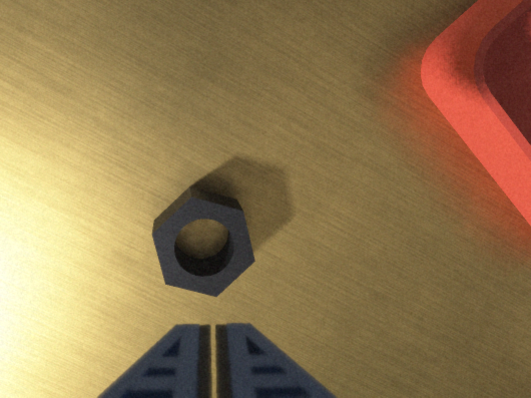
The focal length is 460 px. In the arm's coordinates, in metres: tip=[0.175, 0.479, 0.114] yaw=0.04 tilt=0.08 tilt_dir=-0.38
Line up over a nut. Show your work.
Nut: pixel (209, 268)
Spot straight below the gripper: (192, 214)
Error right in the image ≈ 0.006 m
Error up in the image ≈ -0.020 m
Image right, in the arm's axes = (cos(yaw), sin(yaw)) = (cos(0.04), sin(0.04)) = (0.999, 0.040)
Image up, in the arm's axes = (-sin(yaw), cos(yaw)) = (-0.040, 0.999)
Move = error right · image right + error up · image up = 0.006 · (0.999, 0.040) + (-0.020) · (-0.040, 0.999) = (0.007, -0.020) m
New position = tip + move = (0.175, 0.479) + (0.007, -0.020) = (0.182, 0.459) m
Length of the move = √(0.007² + (-0.020)²) = 0.021 m
Lined up already (within 0.02 m)? 0.021 ≥ 0.02, so no
